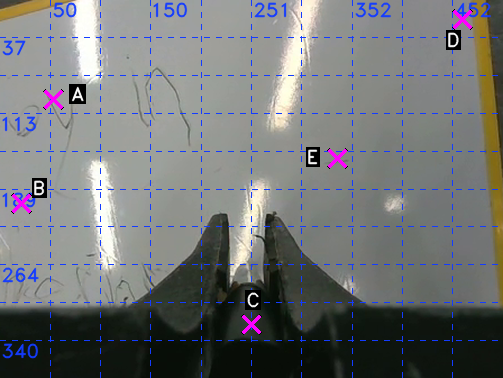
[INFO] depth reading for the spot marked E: 0.208 metres
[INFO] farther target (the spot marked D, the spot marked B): the spot marked B
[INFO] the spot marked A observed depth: 0.239 metres
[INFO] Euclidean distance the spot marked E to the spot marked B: 0.185 metres
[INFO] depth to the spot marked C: 0.082 metres
